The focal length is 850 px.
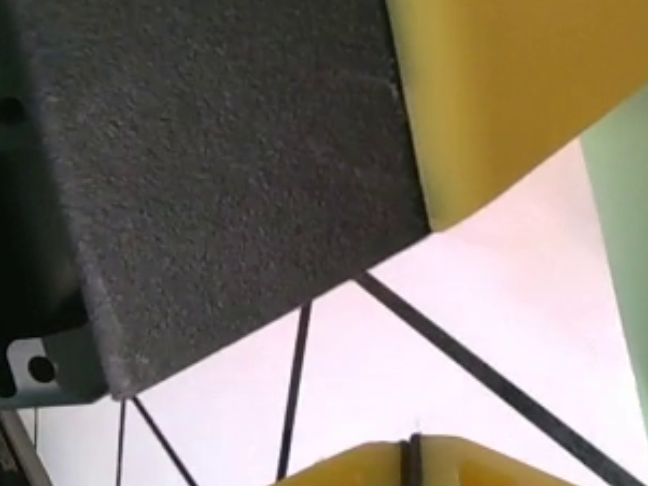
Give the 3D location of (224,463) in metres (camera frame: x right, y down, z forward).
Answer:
(-0.027, 0.060, 0.241)

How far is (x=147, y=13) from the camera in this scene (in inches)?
2.53

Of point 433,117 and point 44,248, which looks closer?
point 433,117

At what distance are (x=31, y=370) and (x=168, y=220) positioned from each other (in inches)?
1.10

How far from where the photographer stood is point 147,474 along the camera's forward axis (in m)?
0.29

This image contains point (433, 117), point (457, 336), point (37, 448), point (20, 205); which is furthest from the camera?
point (37, 448)

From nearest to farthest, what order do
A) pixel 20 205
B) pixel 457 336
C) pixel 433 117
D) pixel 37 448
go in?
pixel 433 117
pixel 20 205
pixel 457 336
pixel 37 448

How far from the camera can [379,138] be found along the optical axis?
6.5cm

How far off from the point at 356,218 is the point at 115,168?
0.02 m

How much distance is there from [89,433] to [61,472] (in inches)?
2.07

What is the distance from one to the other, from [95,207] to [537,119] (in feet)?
0.12

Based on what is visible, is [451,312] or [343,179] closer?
[343,179]

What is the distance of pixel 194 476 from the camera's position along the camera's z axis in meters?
0.26

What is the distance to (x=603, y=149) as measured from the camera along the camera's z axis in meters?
0.12

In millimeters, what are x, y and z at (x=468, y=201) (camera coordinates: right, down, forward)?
(11, -3, 66)

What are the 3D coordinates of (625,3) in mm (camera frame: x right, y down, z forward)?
(26, -21, 70)

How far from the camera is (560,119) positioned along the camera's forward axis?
0.07m

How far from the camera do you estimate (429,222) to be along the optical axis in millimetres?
67

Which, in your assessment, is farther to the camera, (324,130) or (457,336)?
(457,336)

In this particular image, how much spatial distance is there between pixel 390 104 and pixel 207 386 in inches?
7.50

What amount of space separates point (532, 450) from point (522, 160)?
0.282 feet

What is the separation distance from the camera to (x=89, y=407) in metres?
0.34

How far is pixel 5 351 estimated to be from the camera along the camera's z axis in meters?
0.09
